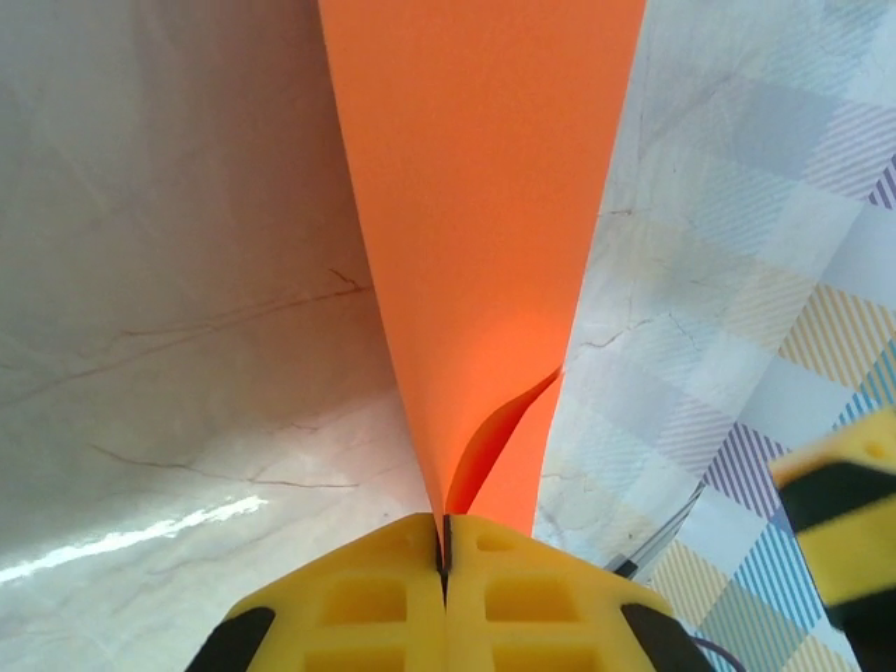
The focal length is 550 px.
### How far back from the lens is the orange sheet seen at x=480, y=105 (metres)? Just the number.
0.094

### vertical gripper-frame offset to the orange sheet (metres)? Just the number. Positive means up.
+0.067

### What's the sideways correction so the jaws line up with the orange sheet (metres)? Just the number. Positive means right.
+0.006

